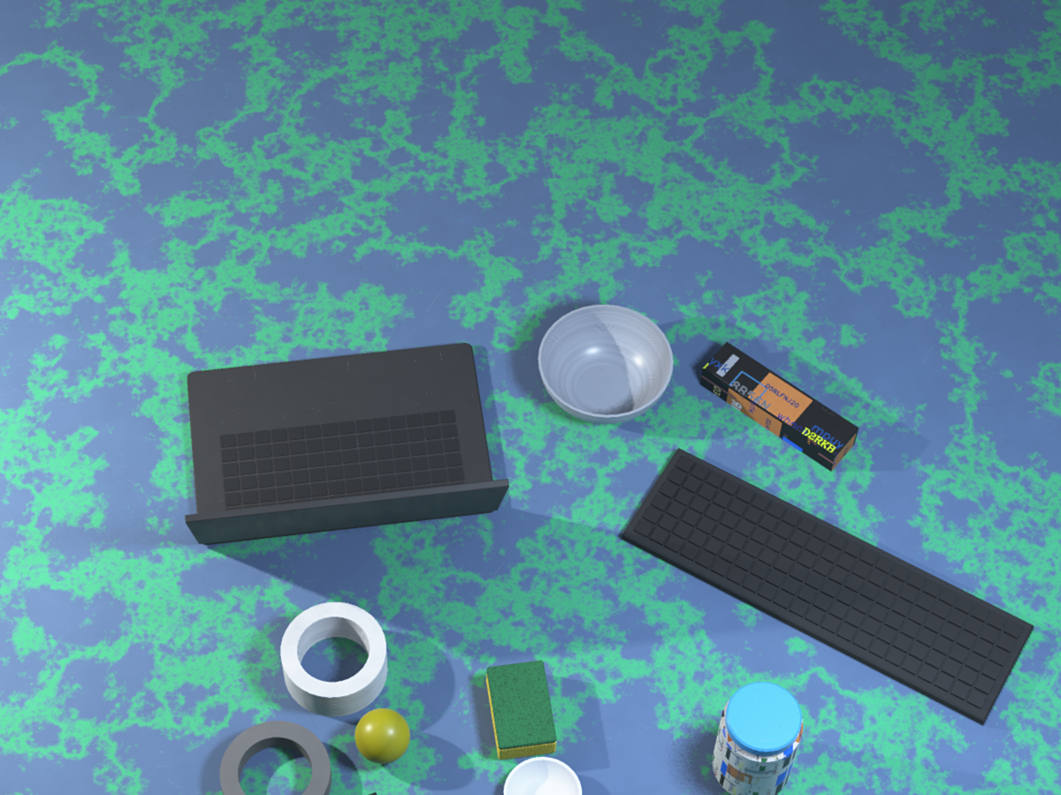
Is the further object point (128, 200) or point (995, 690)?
point (128, 200)

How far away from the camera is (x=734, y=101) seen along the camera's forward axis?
2.846 meters

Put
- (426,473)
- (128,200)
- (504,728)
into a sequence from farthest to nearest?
(128,200), (426,473), (504,728)

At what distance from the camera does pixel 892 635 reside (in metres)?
2.433

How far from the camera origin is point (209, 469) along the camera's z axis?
8.302ft

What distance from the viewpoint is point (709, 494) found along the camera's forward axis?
2.521 metres

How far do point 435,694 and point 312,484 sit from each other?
28.5 cm

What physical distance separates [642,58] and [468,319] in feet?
1.493

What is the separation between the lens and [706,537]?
8.175ft

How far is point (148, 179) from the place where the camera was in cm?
276.0

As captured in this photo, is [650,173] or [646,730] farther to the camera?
[650,173]

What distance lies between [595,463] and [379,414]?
249mm

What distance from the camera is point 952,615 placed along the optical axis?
2447mm

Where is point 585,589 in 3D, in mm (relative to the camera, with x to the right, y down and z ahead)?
(60, 209, 2473)

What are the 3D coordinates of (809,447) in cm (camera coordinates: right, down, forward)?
(31.2, 5.6, 255.4)

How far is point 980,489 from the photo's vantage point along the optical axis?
100.45 inches

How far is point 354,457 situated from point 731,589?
44.3 centimetres
